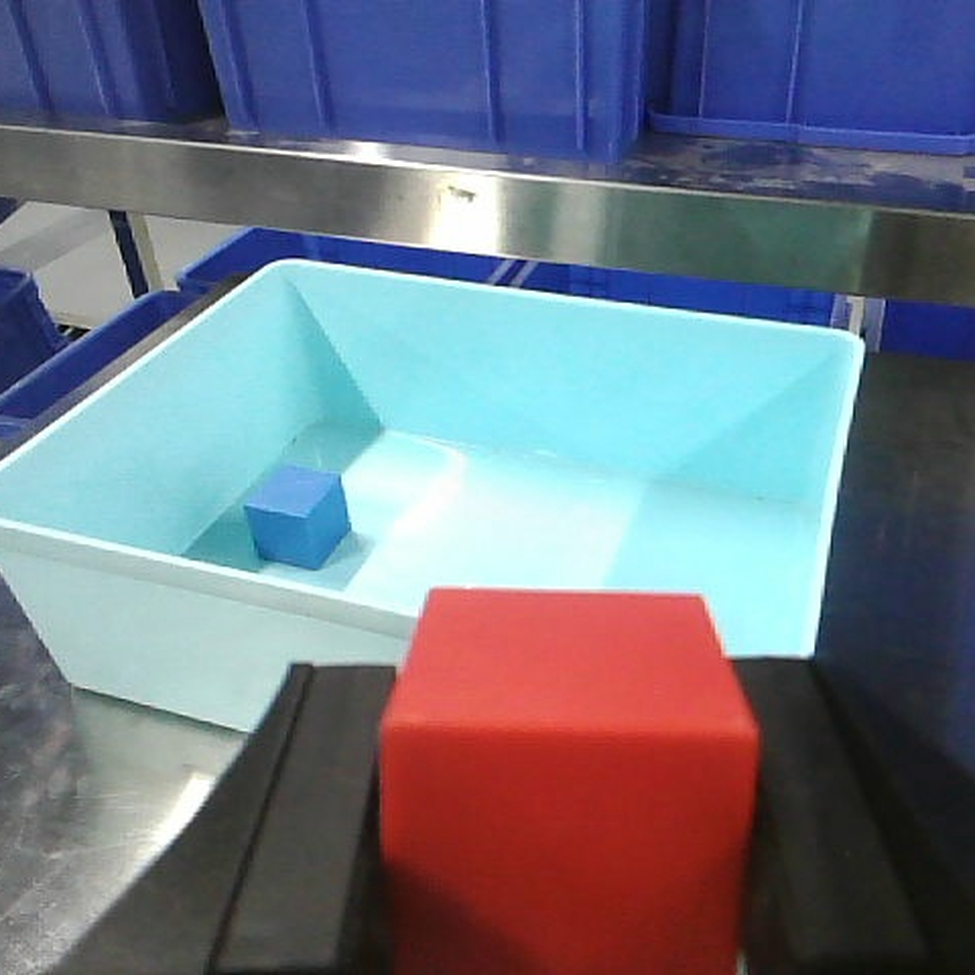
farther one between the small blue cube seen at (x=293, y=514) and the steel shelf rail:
The steel shelf rail
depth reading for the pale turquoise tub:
0.379 meters
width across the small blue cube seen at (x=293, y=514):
0.055 meters
